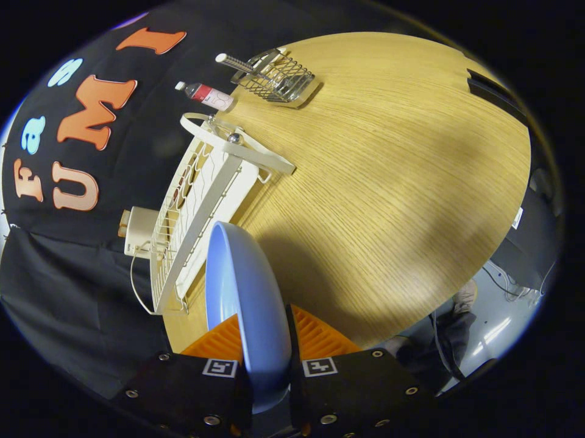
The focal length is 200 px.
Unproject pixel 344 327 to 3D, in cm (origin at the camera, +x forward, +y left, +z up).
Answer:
(12.7, -4.2, -9.3)

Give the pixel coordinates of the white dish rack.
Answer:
[196, 207]

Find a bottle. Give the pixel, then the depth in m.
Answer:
(205, 93), 0.376 m

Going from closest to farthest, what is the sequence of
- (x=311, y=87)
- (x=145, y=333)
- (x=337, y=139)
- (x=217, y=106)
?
(x=337, y=139), (x=311, y=87), (x=217, y=106), (x=145, y=333)

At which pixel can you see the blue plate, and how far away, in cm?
(245, 292), 8.9 cm

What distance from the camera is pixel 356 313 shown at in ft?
0.411

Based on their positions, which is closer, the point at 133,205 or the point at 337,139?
the point at 337,139

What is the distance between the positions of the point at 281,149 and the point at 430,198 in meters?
0.188

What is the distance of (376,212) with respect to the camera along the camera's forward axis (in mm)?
139

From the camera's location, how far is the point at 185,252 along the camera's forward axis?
213 millimetres

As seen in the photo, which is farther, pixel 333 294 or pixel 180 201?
pixel 180 201

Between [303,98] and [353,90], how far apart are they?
2.62 inches

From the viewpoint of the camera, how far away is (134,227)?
47.8 centimetres

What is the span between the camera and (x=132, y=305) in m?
0.613

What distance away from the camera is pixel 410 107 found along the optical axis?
0.420 feet

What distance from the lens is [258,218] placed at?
234 millimetres

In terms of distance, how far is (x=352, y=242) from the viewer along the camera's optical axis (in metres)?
0.146

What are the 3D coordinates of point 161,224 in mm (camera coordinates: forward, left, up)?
(406, 312, -11)

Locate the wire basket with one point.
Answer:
[279,76]

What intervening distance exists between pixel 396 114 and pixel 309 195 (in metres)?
0.126

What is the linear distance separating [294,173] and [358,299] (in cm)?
15.4

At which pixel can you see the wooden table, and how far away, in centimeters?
(392, 183), 13.5 centimeters
